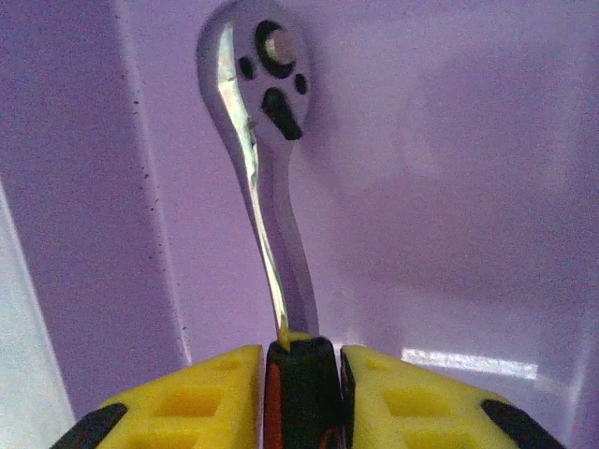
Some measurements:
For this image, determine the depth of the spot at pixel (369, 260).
4.3 inches
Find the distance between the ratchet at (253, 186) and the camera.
3.1 inches
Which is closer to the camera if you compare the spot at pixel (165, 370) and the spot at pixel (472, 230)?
the spot at pixel (472, 230)
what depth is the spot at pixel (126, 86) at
5.0 inches
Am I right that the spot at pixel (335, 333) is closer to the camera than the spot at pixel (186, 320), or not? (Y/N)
Y
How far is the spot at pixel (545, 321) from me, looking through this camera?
3.8 inches
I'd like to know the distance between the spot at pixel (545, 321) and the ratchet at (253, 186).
3.3 inches
